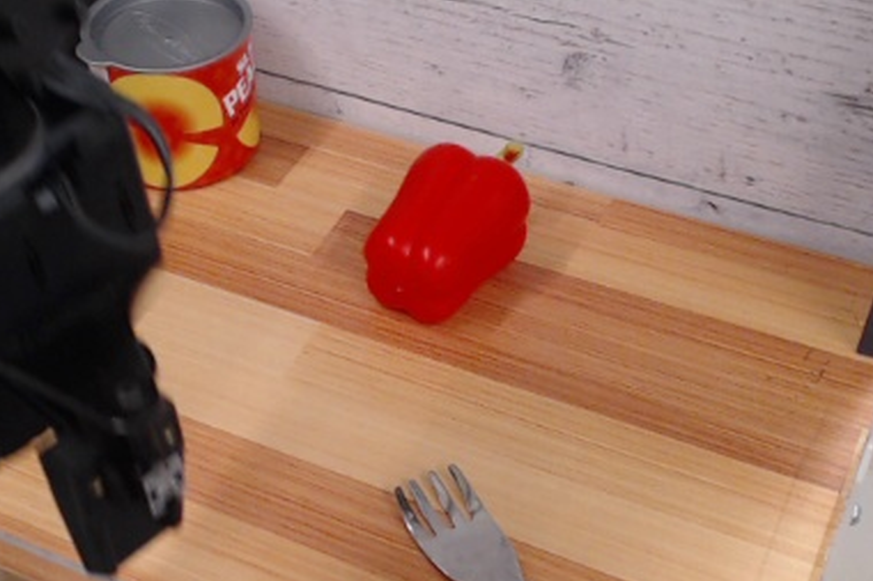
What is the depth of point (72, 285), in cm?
30.0
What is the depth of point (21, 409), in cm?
36.3
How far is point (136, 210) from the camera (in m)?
0.303
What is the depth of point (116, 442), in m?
0.295
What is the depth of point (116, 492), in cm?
30.3
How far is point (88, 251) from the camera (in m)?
0.299
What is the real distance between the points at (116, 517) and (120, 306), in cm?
4.7
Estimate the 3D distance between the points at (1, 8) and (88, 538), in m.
0.122
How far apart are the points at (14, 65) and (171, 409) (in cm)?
8.3
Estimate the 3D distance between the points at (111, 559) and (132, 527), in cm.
1.1
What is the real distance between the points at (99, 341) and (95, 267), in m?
0.017
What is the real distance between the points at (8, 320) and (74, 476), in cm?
3.5
